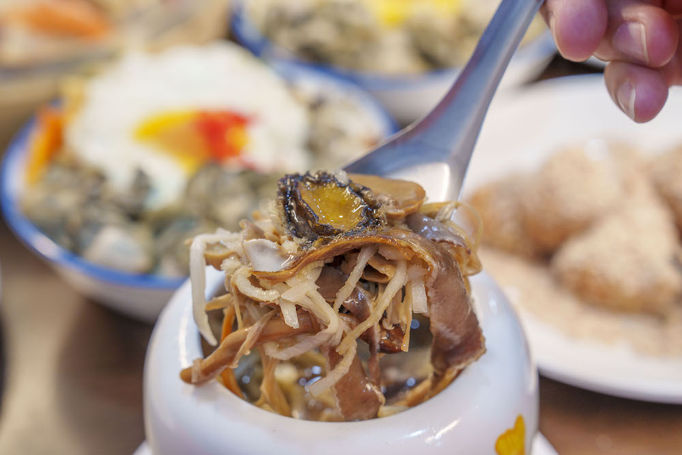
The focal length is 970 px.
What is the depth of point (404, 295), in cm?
18.3
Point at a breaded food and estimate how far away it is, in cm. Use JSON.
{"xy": [572, 192], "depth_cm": 29.4}
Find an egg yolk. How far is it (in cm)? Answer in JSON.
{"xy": [196, 135], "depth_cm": 34.1}
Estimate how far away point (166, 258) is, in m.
0.283
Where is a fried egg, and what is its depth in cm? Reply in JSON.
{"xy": [187, 119], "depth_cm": 34.7}
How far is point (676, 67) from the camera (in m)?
0.238
